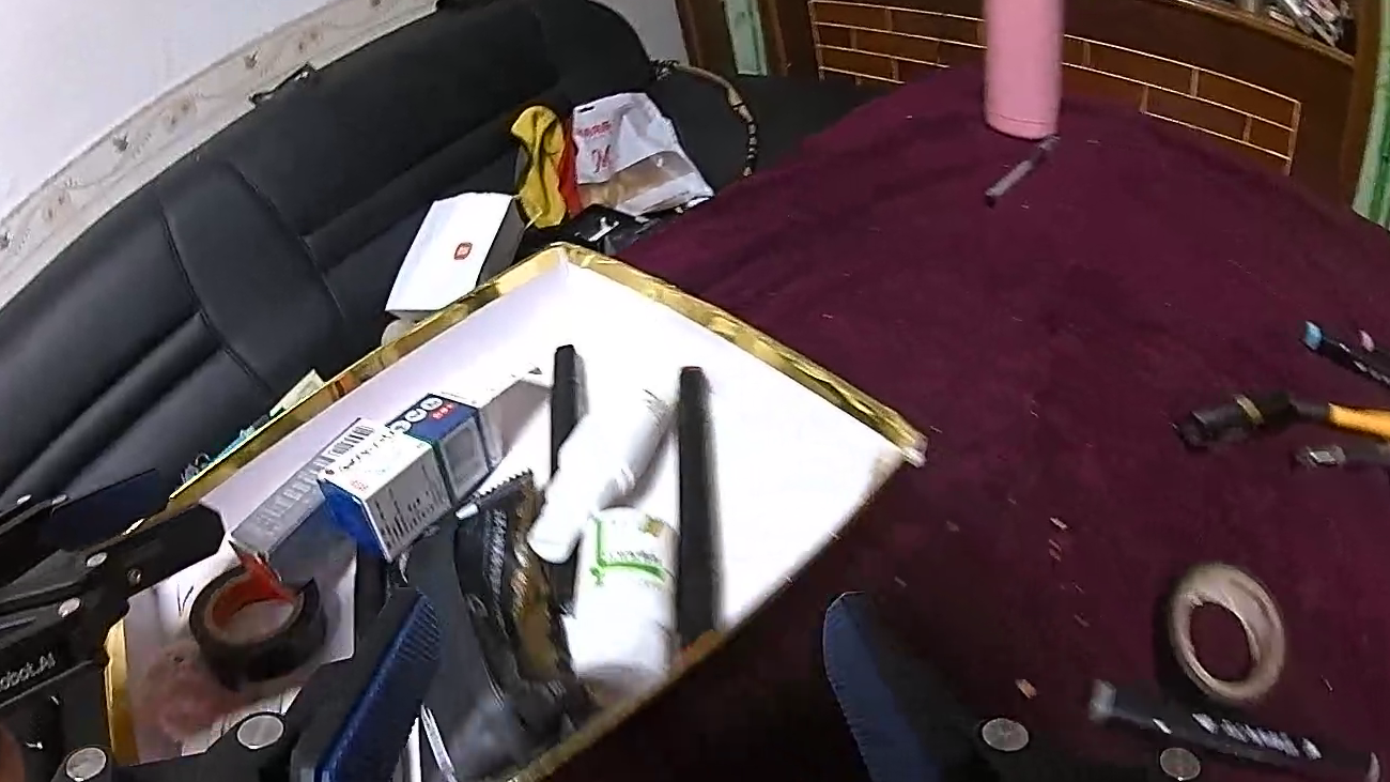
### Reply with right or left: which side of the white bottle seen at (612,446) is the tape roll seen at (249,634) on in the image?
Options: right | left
left

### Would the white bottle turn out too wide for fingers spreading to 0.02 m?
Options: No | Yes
Yes

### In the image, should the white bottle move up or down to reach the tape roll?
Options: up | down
down

